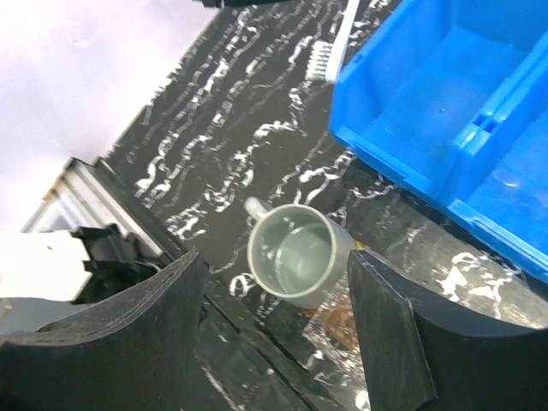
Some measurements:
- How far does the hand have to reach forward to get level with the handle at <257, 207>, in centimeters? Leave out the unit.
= 17.1
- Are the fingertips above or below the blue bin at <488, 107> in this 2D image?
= below
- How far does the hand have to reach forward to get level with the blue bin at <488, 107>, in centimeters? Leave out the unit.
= 19.2
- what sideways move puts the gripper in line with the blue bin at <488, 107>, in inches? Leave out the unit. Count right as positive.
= 7.6
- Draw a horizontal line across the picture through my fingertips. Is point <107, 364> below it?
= yes
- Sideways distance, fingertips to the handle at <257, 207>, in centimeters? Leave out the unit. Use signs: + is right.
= -1.5
